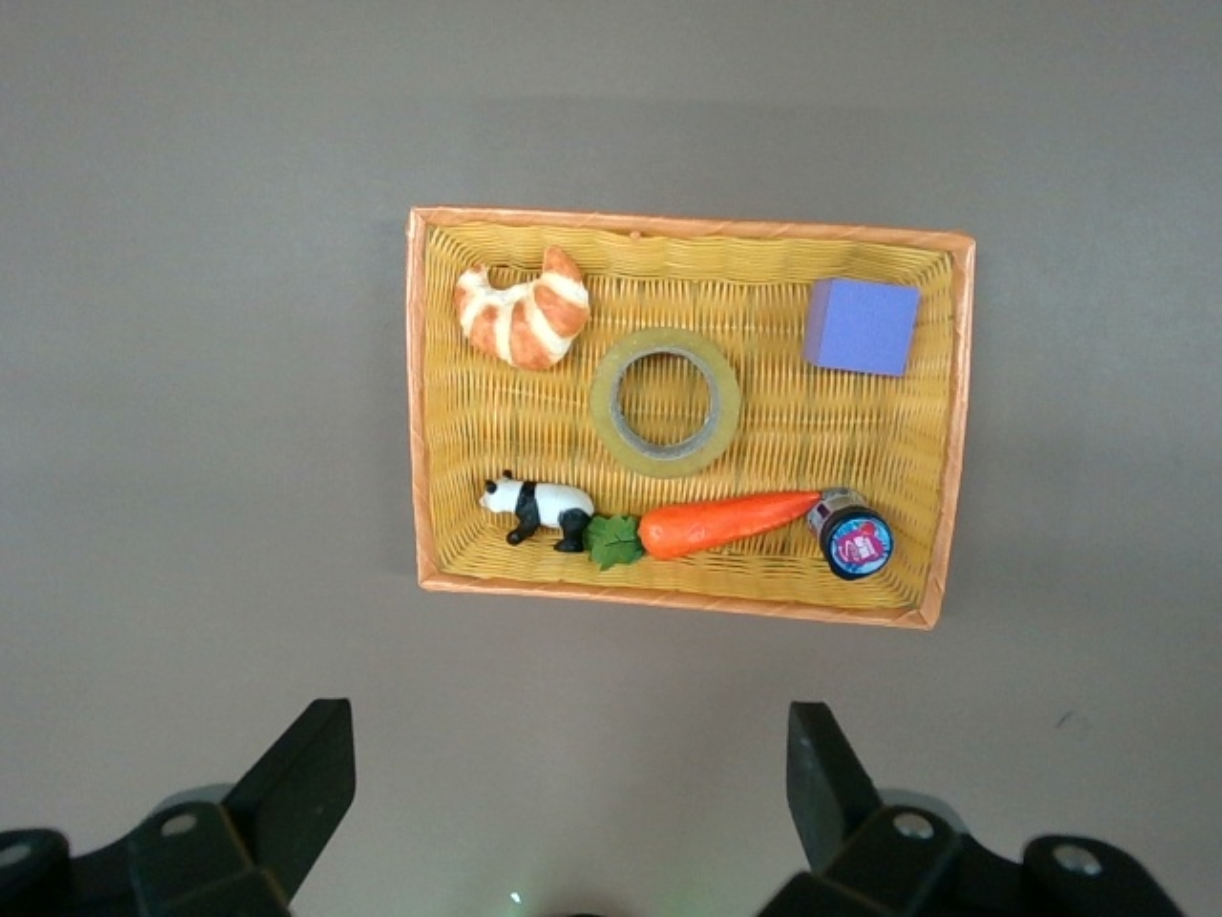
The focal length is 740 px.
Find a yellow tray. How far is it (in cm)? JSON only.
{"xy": [718, 277], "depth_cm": 56.5}
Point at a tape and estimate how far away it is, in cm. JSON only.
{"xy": [642, 457], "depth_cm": 57.2}
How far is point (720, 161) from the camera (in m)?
0.56
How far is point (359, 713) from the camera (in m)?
0.66
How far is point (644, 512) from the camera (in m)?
0.61
